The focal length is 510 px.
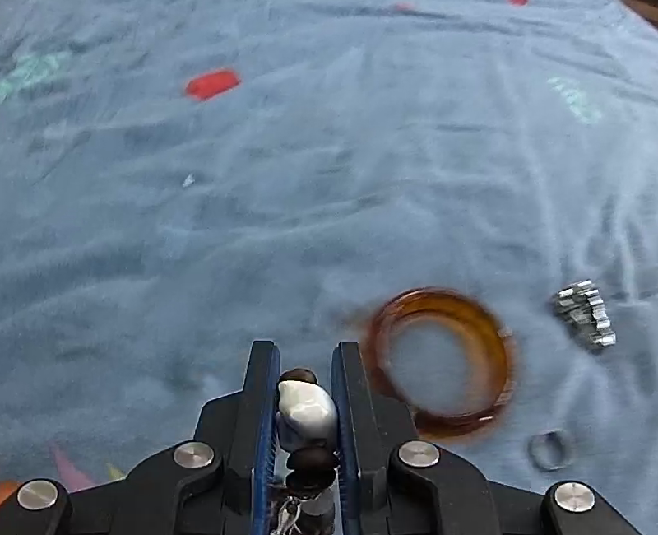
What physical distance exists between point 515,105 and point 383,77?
0.121 m

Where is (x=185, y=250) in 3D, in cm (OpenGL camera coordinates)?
(-7.5, 0.8, -25.9)

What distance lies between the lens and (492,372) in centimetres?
23.5

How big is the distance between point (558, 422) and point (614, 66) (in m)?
0.529

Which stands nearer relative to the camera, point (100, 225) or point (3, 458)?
point (3, 458)

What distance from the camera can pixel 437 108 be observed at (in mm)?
388

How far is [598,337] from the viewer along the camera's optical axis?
0.826 feet

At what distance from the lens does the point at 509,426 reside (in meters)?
0.219

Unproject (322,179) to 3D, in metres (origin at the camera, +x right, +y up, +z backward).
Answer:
(-0.004, 0.054, -0.309)

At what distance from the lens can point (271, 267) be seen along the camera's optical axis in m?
0.257

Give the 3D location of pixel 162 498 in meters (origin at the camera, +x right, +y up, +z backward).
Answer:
(-0.025, -0.035, -0.068)

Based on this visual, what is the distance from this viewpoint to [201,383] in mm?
214

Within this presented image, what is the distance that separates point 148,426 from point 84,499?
134mm

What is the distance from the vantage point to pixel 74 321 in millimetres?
222

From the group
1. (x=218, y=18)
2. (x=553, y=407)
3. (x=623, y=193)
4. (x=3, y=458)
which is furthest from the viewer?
(x=218, y=18)

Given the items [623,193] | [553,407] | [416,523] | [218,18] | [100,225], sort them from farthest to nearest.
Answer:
[218,18], [623,193], [100,225], [553,407], [416,523]

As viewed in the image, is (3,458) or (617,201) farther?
(617,201)

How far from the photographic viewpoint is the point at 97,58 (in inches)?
15.73

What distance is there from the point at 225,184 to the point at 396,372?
151 mm

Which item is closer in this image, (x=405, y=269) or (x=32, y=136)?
(x=405, y=269)

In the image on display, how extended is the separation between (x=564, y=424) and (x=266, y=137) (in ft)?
0.837

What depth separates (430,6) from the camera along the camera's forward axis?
56.8 cm

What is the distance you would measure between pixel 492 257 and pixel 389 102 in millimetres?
169
